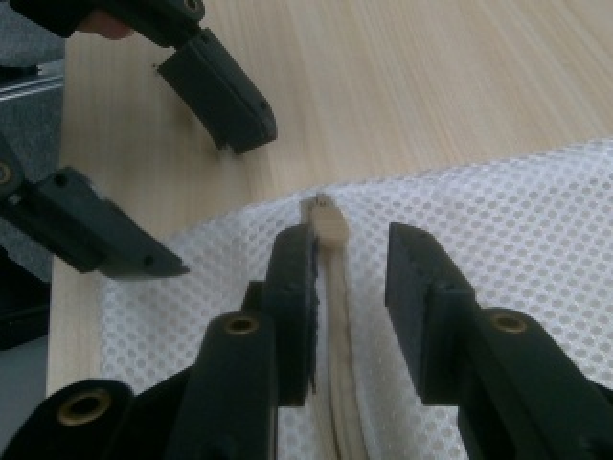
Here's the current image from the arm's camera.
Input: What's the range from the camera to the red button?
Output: No red button in view, so I can't say.
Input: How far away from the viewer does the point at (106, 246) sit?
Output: 3.8 inches.
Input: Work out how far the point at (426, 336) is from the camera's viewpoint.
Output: 2.9 inches.
